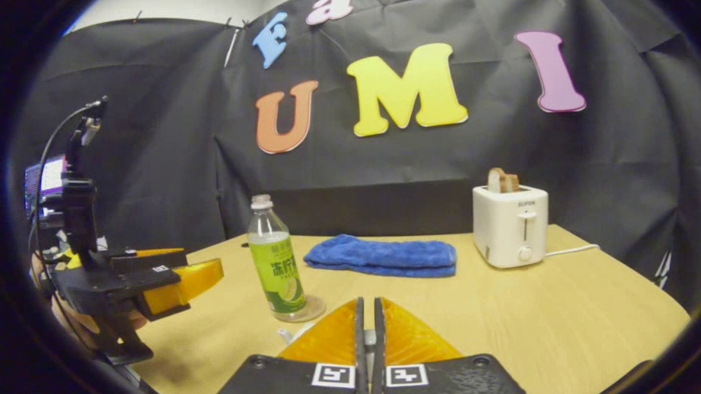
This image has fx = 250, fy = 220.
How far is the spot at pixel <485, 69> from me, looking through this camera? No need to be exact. 528 mm
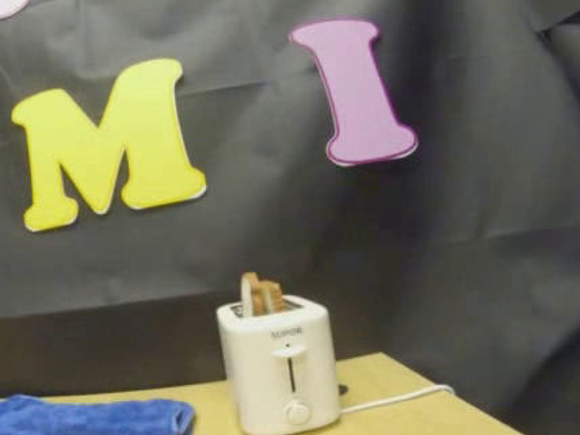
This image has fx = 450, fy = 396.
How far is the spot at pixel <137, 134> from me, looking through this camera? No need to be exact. 727 mm
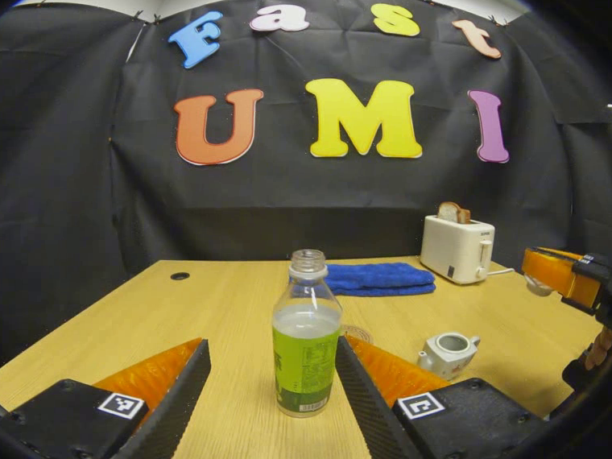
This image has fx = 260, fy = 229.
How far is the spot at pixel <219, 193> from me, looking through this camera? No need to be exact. 715 mm
